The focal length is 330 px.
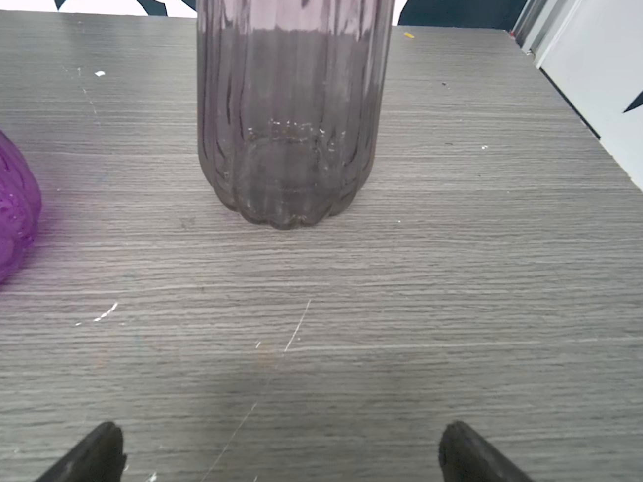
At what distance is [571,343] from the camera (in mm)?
179

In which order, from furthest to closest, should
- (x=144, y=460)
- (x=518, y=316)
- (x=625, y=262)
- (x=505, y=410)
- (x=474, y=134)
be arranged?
(x=474, y=134) → (x=625, y=262) → (x=518, y=316) → (x=505, y=410) → (x=144, y=460)

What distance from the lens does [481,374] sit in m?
0.16

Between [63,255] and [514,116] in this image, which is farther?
[514,116]

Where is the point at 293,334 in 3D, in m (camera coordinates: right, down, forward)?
(-0.015, 0.042, 0.158)

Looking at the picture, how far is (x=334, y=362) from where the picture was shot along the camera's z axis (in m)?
0.15

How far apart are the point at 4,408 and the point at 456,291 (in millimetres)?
216

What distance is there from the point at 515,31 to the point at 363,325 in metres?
0.44

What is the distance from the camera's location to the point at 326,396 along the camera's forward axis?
14.4 cm

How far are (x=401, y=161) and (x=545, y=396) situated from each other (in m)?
0.15

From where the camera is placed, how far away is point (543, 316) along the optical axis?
18.7 cm

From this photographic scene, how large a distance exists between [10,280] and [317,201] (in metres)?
0.16

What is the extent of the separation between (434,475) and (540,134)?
0.860 feet

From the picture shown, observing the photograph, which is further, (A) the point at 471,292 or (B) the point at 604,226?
(B) the point at 604,226

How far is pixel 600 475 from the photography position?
0.475 ft

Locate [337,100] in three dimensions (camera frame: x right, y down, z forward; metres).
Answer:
(0.006, -0.055, 0.140)

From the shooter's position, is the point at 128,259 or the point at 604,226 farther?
the point at 604,226

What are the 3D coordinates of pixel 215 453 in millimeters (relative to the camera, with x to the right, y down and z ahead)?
(-42, 79, 125)

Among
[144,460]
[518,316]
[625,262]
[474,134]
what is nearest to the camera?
[144,460]

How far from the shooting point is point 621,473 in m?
0.15

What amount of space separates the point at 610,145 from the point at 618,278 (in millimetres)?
212

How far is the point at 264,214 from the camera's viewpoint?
18.4 cm

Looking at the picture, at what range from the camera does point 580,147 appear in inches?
11.20
